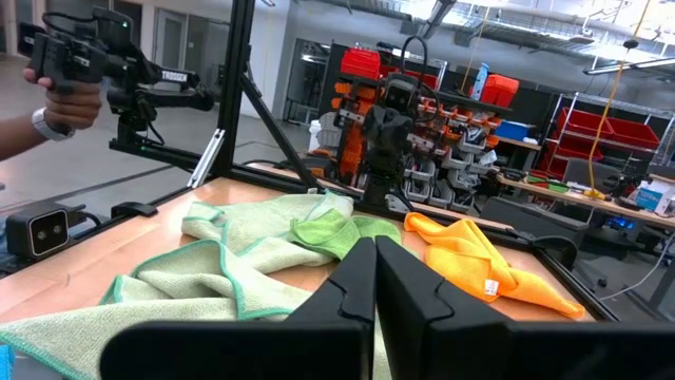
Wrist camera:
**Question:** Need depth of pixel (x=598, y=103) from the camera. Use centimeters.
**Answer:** 417.7 cm

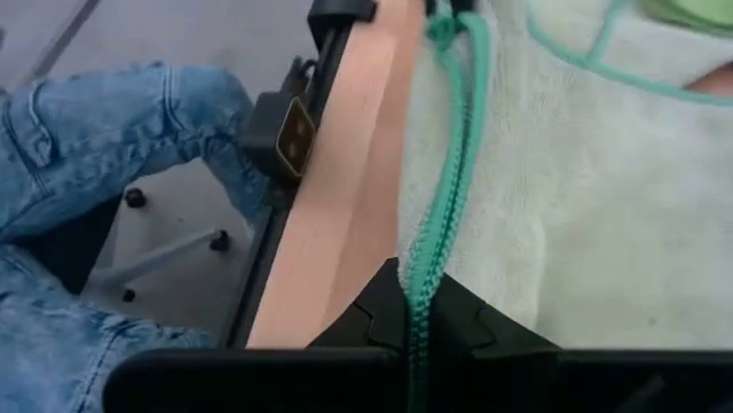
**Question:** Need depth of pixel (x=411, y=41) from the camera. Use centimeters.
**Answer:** 31.6 cm

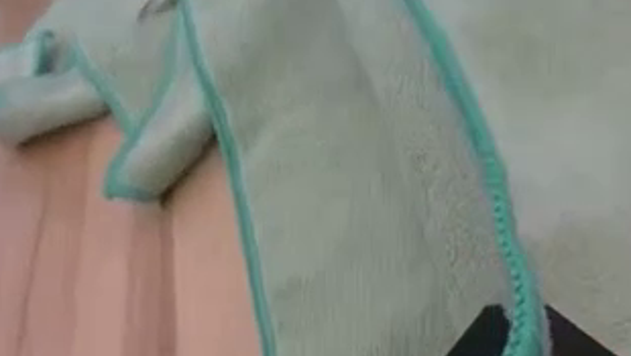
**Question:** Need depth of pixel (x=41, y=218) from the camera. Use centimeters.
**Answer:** 33.7 cm

